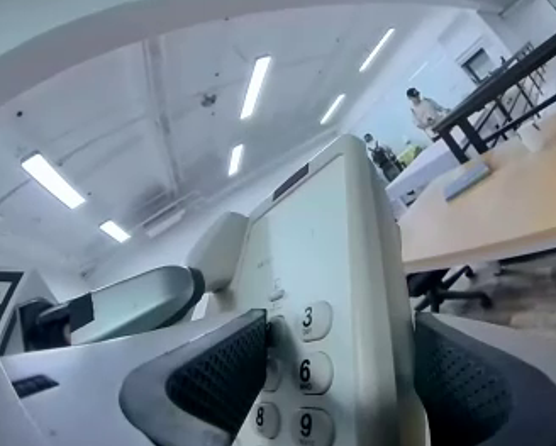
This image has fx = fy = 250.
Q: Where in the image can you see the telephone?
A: (329, 363)
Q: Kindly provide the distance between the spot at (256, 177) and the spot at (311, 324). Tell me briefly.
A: 6.53 metres
